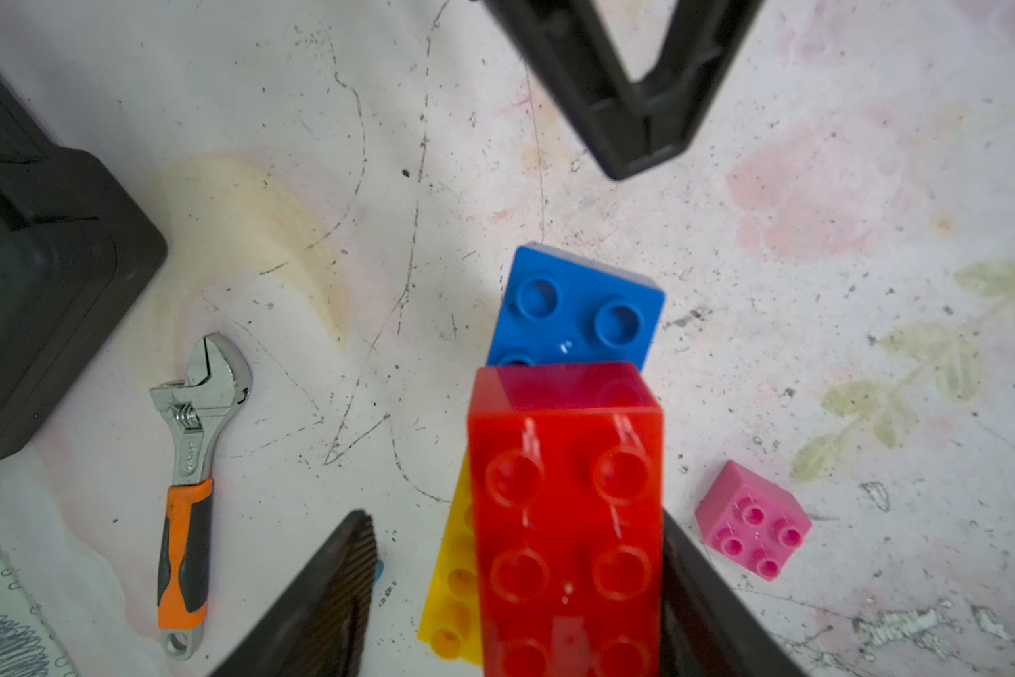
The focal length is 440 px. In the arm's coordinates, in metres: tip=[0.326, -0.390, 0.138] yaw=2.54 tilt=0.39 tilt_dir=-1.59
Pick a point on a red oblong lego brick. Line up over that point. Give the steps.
Red oblong lego brick: at (565, 425)
Going straight down, the gripper lands at: (507, 535)
Error right in the picture ~ 0.014 m
Error up in the picture ~ 0.033 m
Picture right, in the arm's axes = (cos(yaw), sin(yaw)) = (cos(2.54), sin(2.54)) = (-0.824, 0.566)
Picture up, in the arm's axes = (-sin(yaw), cos(yaw)) = (-0.566, -0.824)
Move = error right * picture right + error up * picture up = 0.014 * (-0.824, 0.566) + 0.033 * (-0.566, -0.824) = (-0.030, -0.019) m
Target = tip + move = (0.326, -0.390) + (-0.030, -0.019) = (0.296, -0.409) m
Length of the move = sqrt((-0.030)**2 + (-0.019)**2) = 0.036 m
Lined up before moving (within 0.02 m)? 0.036 >= 0.02, so no
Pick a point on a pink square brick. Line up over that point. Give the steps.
Pink square brick: at (754, 521)
Going straight down, the gripper lands at: (507, 535)
Error right in the picture ~ 0.081 m
Error up in the picture ~ -0.055 m (as if seen from straight overhead; perspective puts the point's pixel above the landing spot)
Picture right, in the arm's axes = (cos(yaw), sin(yaw)) = (cos(2.54), sin(2.54)) = (-0.824, 0.566)
Picture up, in the arm's axes = (-sin(yaw), cos(yaw)) = (-0.566, -0.824)
Move = error right * picture right + error up * picture up = 0.081 * (-0.824, 0.566) + (-0.055) * (-0.566, -0.824) = (-0.036, 0.091) m
Target = tip + move = (0.326, -0.390) + (-0.036, 0.091) = (0.290, -0.299) m
Length of the move = sqrt((-0.036)**2 + 0.091**2) = 0.098 m
Lined up before moving (within 0.02 m)? 0.098 >= 0.02, so no
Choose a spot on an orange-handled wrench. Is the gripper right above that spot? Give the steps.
Orange-handled wrench: at (198, 403)
Going straight down, the gripper lands at: (507, 535)
Error right in the picture ~ -0.195 m
Error up in the picture ~ -0.029 m (as if seen from straight overhead; perspective puts the point's pixel above the landing spot)
Picture right, in the arm's axes = (cos(yaw), sin(yaw)) = (cos(2.54), sin(2.54)) = (-0.824, 0.566)
Picture up, in the arm's axes = (-sin(yaw), cos(yaw)) = (-0.566, -0.824)
Move = error right * picture right + error up * picture up = -0.195 * (-0.824, 0.566) + (-0.029) * (-0.566, -0.824) = (0.177, -0.086) m
Target = tip + move = (0.326, -0.390) + (0.177, -0.086) = (0.503, -0.476) m
Length of the move = sqrt(0.177**2 + (-0.086)**2) = 0.197 m
Lined up (within 0.02 m)? 0.197 >= 0.02, so no
